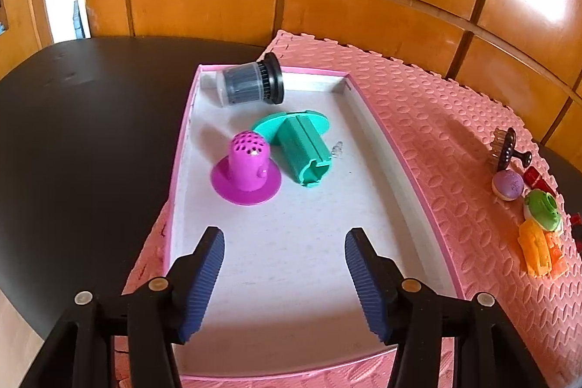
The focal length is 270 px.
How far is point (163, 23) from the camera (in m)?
0.52
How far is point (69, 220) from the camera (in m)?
0.19
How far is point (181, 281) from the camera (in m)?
0.07
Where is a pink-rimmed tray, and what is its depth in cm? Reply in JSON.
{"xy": [377, 137], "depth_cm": 25.8}
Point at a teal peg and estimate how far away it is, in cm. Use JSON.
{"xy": [302, 150], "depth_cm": 20.8}
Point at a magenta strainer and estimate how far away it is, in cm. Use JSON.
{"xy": [248, 172], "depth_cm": 19.2}
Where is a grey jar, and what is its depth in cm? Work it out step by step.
Location: (249, 83)
Opposite edges: (217, 88), (282, 77)
Size in pixels = √((282 − 217)² + (88 − 77)²) = 66 px
True size ≈ 6.5 cm
Depth = focal length × true size ÷ size in pixels = 270 × 6.5 ÷ 66 = 26.6 cm
